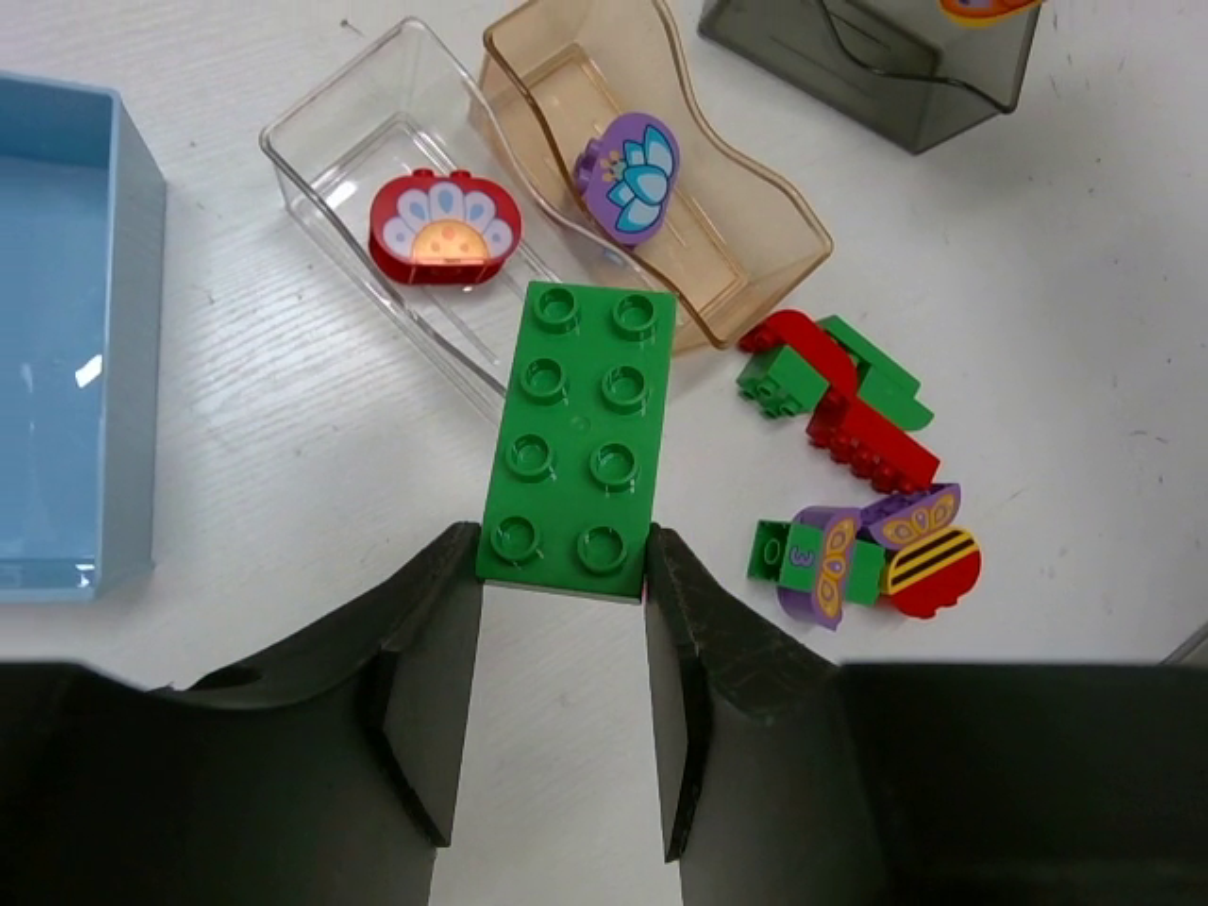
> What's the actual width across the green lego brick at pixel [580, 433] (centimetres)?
approximately 3.1cm
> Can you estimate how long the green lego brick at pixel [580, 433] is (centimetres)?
approximately 6.2cm
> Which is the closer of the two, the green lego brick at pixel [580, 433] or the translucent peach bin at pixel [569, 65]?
the green lego brick
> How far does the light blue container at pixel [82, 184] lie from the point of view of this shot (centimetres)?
approximately 29.6cm
